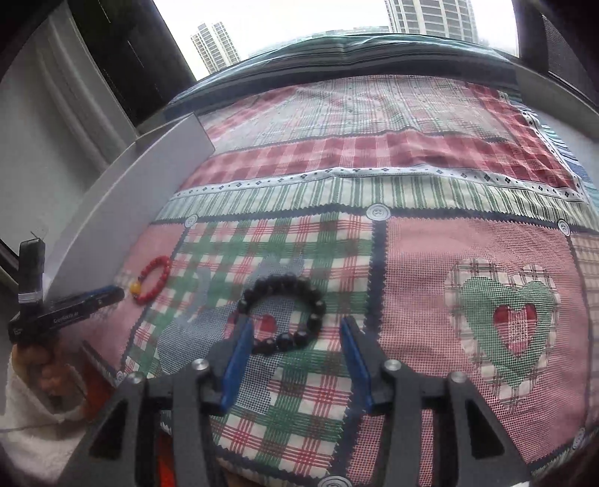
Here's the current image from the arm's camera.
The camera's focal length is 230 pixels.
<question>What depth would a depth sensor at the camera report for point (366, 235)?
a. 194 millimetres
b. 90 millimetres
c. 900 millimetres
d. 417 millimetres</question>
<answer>a</answer>
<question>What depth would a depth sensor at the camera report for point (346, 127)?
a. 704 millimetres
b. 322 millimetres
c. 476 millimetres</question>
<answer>b</answer>
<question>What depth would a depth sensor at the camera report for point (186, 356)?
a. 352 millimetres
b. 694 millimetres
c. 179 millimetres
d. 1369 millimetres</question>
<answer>c</answer>
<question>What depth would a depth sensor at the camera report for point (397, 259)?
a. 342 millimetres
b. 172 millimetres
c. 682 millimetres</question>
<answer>b</answer>
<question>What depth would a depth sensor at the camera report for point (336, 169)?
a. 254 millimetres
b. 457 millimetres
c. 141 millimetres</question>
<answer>a</answer>
